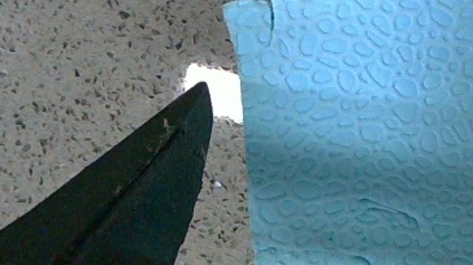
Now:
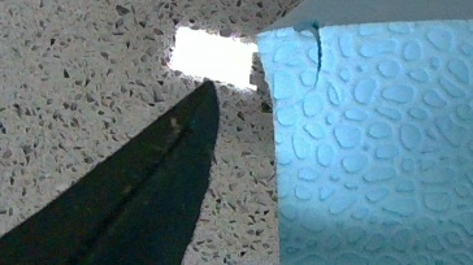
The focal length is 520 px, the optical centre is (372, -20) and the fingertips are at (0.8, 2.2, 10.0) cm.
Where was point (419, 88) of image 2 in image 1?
[351, 40]
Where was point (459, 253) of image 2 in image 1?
[392, 177]
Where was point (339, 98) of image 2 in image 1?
[289, 51]
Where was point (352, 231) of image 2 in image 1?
[305, 162]
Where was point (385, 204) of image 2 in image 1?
[330, 137]
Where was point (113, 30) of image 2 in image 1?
[117, 32]
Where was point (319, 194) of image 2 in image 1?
[277, 131]
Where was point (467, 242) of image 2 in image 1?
[398, 167]
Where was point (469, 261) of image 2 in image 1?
[401, 183]
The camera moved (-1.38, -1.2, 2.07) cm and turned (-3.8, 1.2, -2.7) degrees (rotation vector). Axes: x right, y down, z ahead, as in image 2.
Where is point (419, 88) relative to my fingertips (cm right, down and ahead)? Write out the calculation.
In image 1: (351, 40)
Lens distortion: small
Without the rotation = (351, 40) rotated by (3.8, -1.2, 2.7) degrees = (338, 4)
Shift in y = 4 - 88 = -84 px
Pixels from centre = 4 - (-20) = 24 px
Depth = (focal length * move down - pixels from centre * move ahead) / shift = (520 * (-1.2) - 24 * 2.07) / (-84) = (-624 - 49.68) / (-84) = -673.68 / (-84) = 8.0 cm
Right of the camera = (x - centre x) * depth / focal length = (419 - 372) * 8.0 / 520 = 0.7 cm
Down from the camera = (y - centre y) * depth / focal length = (88 - (-20)) * 8.0 / 520 = 1.7 cm
From the fingertips = (right, down, depth) - fingertips = (0.7, 1.7, 8.0) - (0.8, 2.2, 10.0) = (-0.1, -0.5, -2.0) cm
If I closed now, would that point be between the fingertips? maybe
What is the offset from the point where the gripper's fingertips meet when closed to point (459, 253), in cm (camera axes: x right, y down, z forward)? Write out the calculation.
In image 1: (392, 177)
Lens distortion: small
Without the rotation = (392, 177) rotated by (3.8, -1.2, 2.7) degrees = (372, 139)
Shift in y = 139 - 253 = -114 px
Pixels from centre = 139 - (-20) = 159 px
Depth = (focal length * move down - pixels from centre * move ahead) / shift = (520 * (-1.2) - 159 * 2.07) / (-114) = (-624 - 329.13) / (-114) = -953.13 / (-114) = 8.4 cm
Right of the camera = (x - centre x) * depth / focal length = (459 - 372) * 8.4 / 520 = 1.4 cm
Down from the camera = (y - centre y) * depth / focal length = (253 - (-20)) * 8.4 / 520 = 4.4 cm
From the fingertips = (right, down, depth) - fingertips = (1.4, 4.4, 8.4) - (0.8, 2.2, 10.0) = (0.6, 2.2, -1.6) cm
If I closed now, would that point be between the fingertips? maybe
